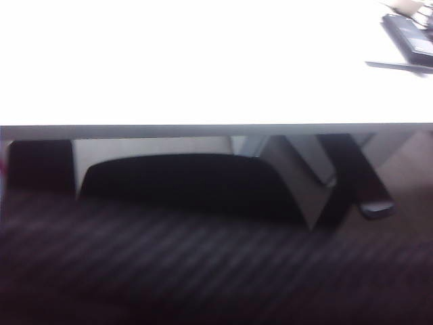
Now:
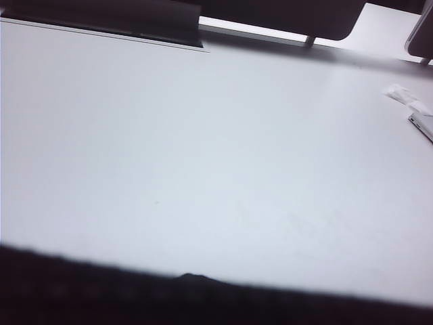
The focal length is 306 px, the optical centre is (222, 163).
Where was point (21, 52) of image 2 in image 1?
out of view
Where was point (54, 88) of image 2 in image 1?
out of view
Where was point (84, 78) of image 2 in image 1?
out of view
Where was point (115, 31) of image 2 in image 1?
out of view
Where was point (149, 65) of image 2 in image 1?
out of view
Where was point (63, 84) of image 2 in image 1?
out of view
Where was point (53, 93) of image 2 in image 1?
out of view
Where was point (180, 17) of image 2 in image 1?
out of view
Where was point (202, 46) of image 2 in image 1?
out of view
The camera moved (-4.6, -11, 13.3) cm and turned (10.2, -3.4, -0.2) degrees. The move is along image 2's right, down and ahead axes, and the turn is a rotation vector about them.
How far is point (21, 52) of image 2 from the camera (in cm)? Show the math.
Same point in image 1: out of view, so can't triangulate
Depth by eye ≈ 52.0 cm
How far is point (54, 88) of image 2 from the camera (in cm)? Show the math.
Same point in image 1: out of view, so can't triangulate
Depth by eye ≈ 46.1 cm
